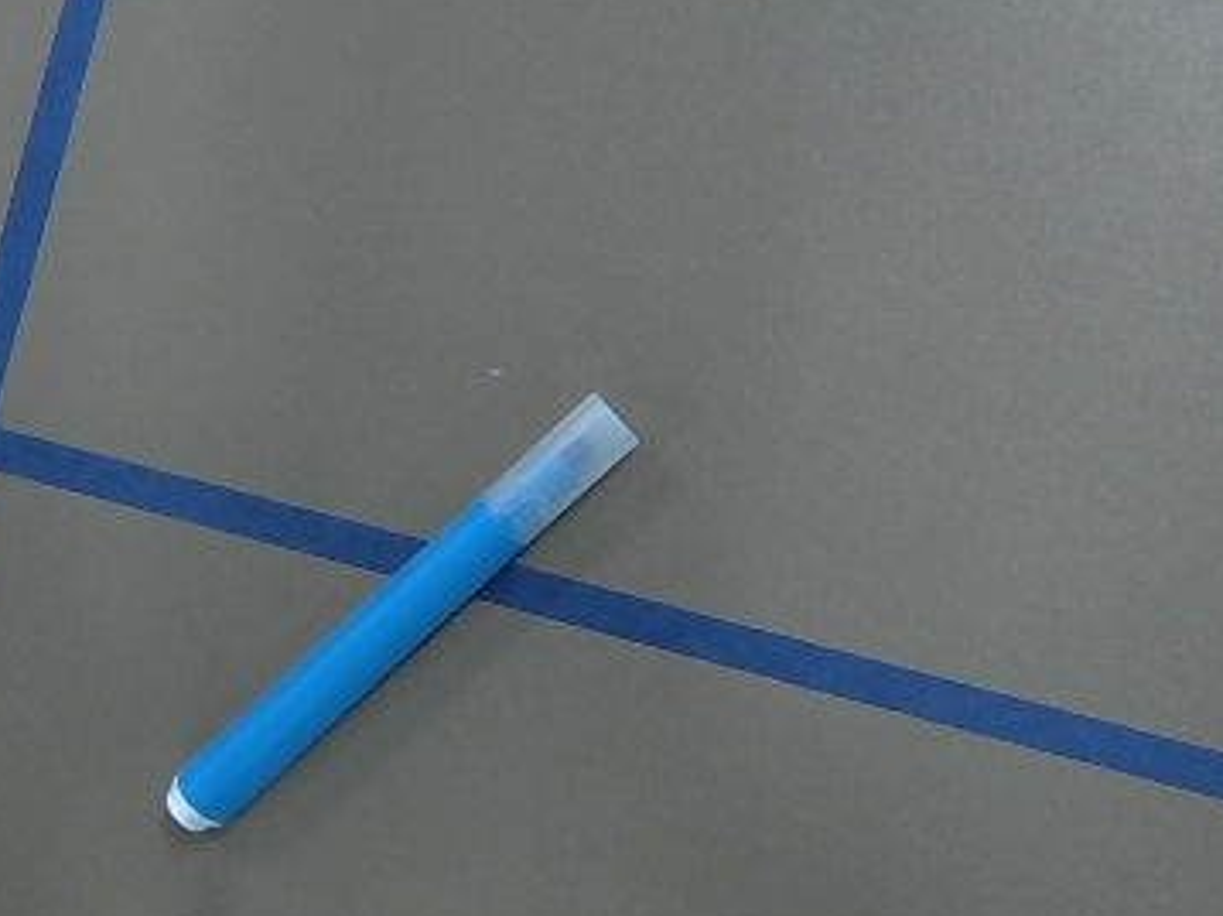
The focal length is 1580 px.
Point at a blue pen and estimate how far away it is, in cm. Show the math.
Location: (394, 627)
Edges: (176, 821), (617, 417)
Size in the image = sqrt((617 - 176)^2 + (821 - 417)^2) = 598 px
Actual size: about 13.2 cm
Distance = focal length * actual size / size in the image = 1580 * 13.2 / 598 = 34.9 cm
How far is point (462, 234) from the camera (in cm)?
36.8
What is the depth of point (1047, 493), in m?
0.353
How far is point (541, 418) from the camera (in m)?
0.363
